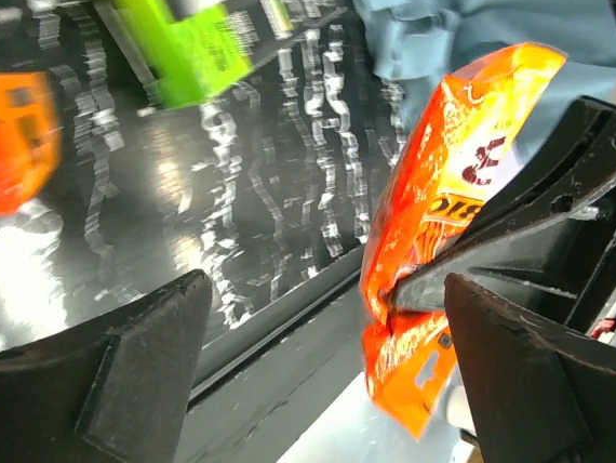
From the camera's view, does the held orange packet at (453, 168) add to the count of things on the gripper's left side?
no

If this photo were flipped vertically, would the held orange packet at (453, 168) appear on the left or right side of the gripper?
right

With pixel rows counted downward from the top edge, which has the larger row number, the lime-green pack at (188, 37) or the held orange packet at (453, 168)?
the held orange packet

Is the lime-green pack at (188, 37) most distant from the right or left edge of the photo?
right

